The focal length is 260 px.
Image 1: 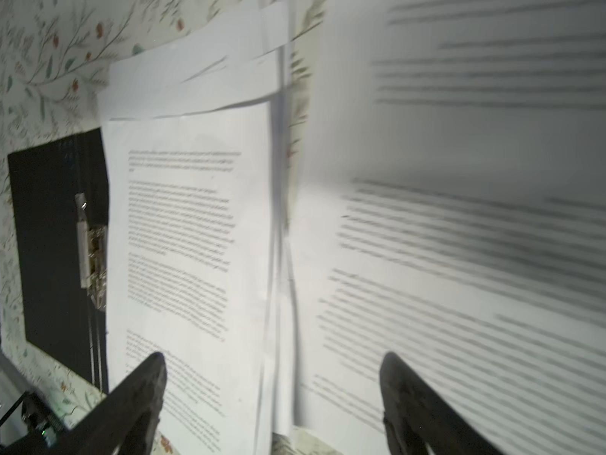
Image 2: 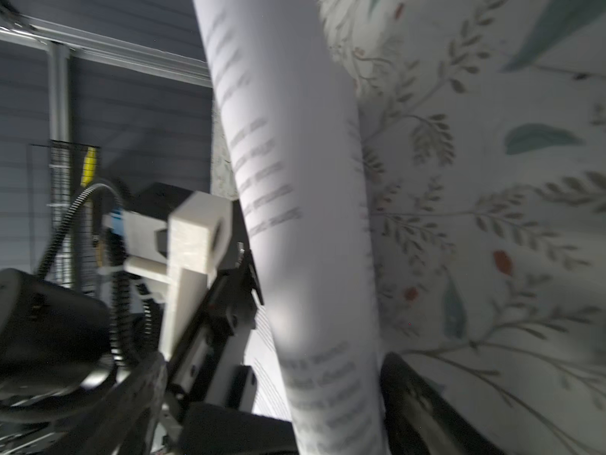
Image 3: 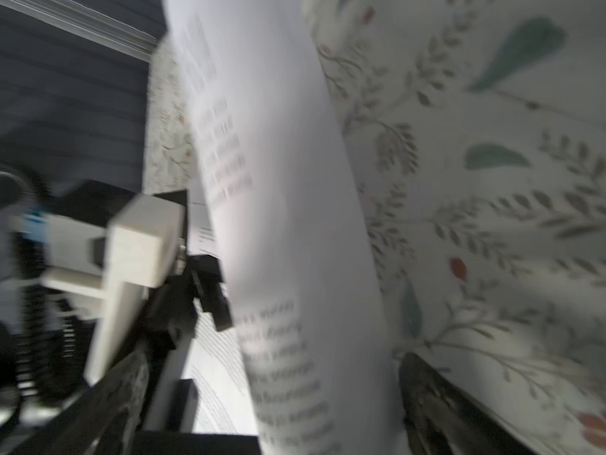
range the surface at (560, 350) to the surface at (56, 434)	6 inches.
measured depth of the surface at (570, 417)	4 inches.
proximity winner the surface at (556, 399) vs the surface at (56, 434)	The surface at (56, 434).
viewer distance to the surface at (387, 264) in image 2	7 inches.
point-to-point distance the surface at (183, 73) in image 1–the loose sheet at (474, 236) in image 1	9 inches.
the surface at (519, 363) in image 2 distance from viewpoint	5 inches.
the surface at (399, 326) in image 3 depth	6 inches.
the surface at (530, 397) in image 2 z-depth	4 inches.
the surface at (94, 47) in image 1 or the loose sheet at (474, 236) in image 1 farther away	The surface at (94, 47) in image 1.
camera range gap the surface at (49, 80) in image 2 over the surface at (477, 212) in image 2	16 inches.
